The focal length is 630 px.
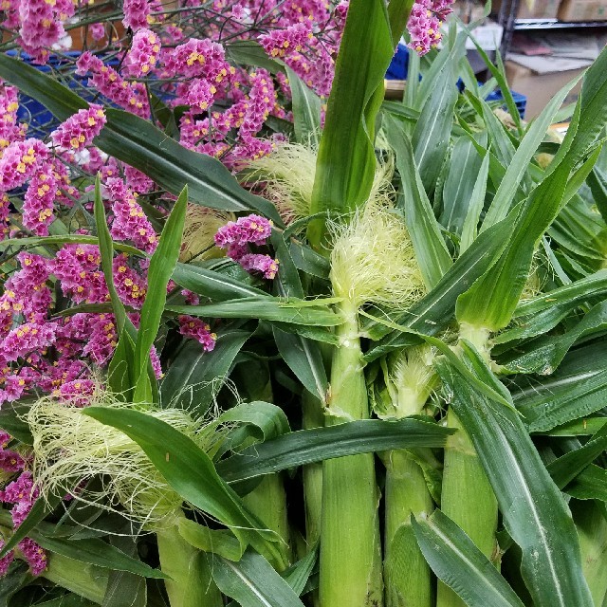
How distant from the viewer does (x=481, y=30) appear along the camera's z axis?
249 cm

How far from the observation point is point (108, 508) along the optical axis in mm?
592

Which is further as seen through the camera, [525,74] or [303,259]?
[525,74]

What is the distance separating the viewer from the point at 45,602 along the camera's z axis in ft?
2.40

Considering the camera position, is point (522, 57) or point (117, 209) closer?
point (117, 209)

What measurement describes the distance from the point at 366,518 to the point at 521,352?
25 centimetres

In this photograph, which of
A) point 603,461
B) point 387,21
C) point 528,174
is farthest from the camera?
point 528,174

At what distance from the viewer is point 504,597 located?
1.92 ft

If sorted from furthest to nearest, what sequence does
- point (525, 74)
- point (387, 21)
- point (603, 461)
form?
point (525, 74), point (603, 461), point (387, 21)

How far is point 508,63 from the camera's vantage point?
2826 millimetres

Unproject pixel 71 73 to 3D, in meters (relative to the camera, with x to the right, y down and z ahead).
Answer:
(-0.29, -0.28, 0.78)

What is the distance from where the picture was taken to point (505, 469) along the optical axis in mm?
611

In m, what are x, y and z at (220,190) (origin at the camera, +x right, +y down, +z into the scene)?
(-0.10, -0.14, 0.76)

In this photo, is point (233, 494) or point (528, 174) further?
point (528, 174)

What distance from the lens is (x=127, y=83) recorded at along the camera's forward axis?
0.71m

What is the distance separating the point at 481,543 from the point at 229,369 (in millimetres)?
325

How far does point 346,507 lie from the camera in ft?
2.16

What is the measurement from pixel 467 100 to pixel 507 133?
164mm

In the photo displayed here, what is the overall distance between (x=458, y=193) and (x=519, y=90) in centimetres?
216

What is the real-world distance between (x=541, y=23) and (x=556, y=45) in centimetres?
16

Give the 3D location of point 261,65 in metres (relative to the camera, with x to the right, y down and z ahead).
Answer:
(-0.06, -0.35, 0.93)

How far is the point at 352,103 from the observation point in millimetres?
679

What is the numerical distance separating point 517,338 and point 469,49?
235cm
